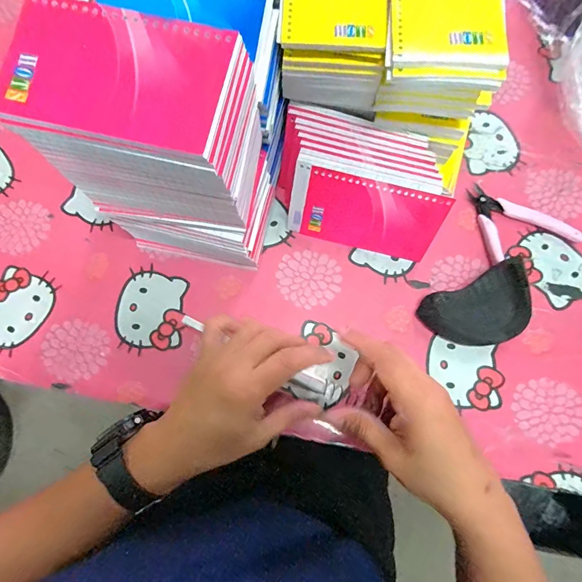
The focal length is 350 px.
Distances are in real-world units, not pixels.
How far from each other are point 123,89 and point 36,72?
5.0cm

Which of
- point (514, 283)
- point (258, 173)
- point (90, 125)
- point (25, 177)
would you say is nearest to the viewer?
point (90, 125)

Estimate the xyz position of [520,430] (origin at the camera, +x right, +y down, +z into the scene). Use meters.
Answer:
(0.219, 0.135, 0.336)

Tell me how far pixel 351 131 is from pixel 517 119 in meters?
0.230

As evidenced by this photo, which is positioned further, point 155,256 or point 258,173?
point 155,256

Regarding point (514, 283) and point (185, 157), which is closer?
point (185, 157)

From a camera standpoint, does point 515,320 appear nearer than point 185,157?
No

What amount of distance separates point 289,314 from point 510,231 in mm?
254

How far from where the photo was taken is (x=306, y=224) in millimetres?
371

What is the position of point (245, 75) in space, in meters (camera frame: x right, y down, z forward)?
(-0.029, -0.135, 0.224)

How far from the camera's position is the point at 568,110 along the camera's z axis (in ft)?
1.299

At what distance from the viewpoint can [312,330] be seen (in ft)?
1.169

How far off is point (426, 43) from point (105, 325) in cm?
36.8

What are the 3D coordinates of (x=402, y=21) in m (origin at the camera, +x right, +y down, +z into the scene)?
(0.081, -0.195, 0.264)

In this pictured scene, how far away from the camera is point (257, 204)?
0.322m

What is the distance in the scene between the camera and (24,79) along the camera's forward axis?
20.3 centimetres

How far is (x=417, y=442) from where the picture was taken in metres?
0.223

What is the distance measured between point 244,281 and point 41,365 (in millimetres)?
220

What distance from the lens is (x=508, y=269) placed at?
344mm

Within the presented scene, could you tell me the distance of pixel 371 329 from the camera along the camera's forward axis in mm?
358

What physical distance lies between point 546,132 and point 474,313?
0.240 metres

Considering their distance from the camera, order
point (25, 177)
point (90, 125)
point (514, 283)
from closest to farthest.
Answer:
point (90, 125) < point (514, 283) < point (25, 177)

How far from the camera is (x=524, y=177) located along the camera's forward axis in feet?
1.318
